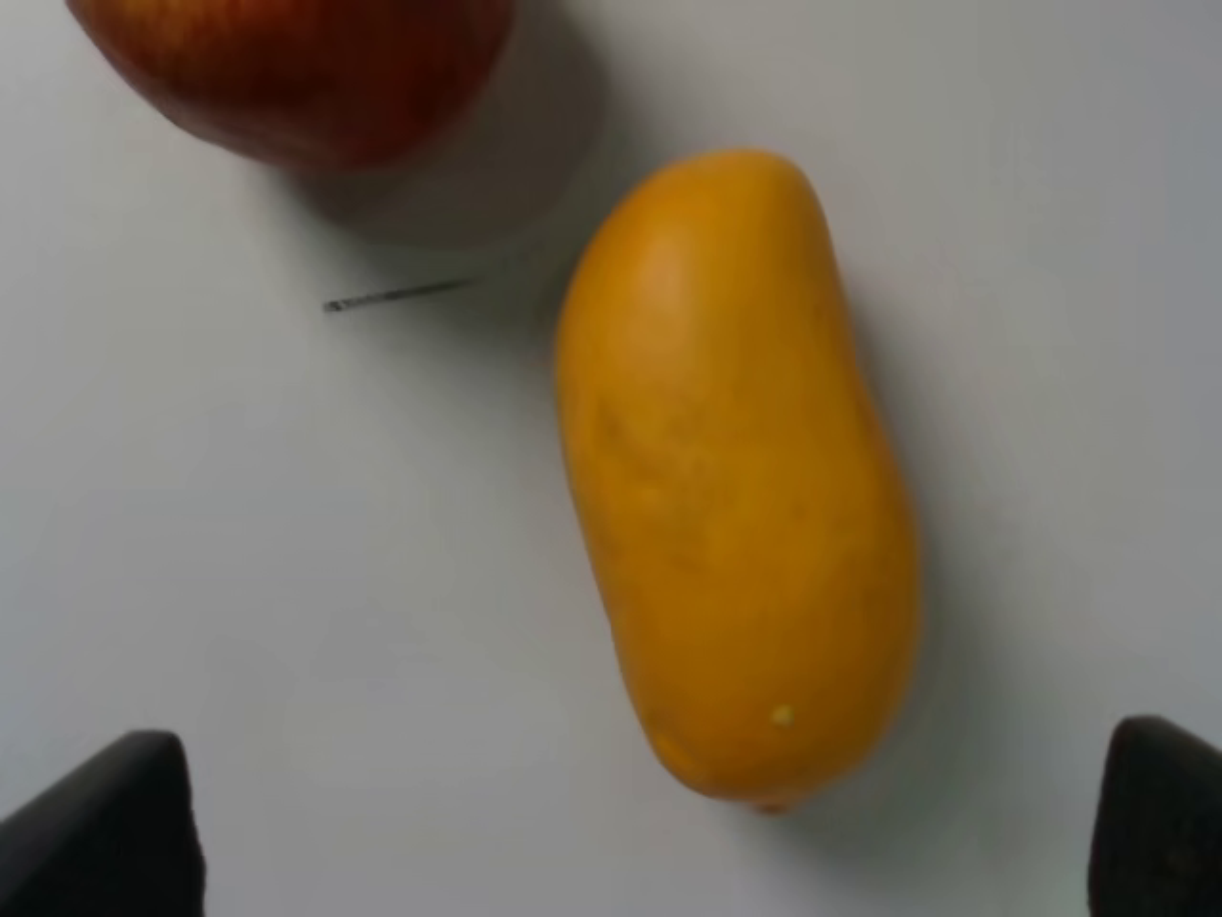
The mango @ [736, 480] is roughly 6.0 centimeters across.
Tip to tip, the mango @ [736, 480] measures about 11.8 centimeters.
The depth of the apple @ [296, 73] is 19.3 centimeters.
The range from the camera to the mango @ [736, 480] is 20.4 centimeters.
